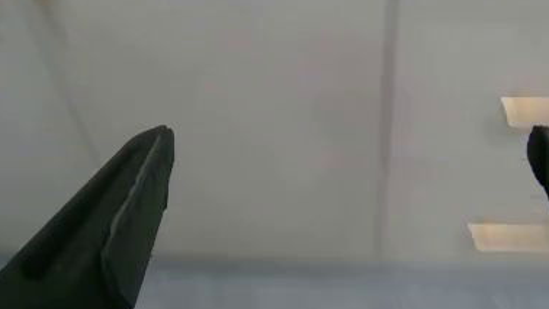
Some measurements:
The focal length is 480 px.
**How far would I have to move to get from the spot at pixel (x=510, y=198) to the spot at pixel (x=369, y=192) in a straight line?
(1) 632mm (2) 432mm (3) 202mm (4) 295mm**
3

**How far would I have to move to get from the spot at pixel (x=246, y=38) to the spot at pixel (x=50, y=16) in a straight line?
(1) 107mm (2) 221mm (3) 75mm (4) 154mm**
2

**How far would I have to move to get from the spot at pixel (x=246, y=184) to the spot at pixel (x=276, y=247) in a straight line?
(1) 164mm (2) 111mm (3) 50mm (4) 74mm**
1

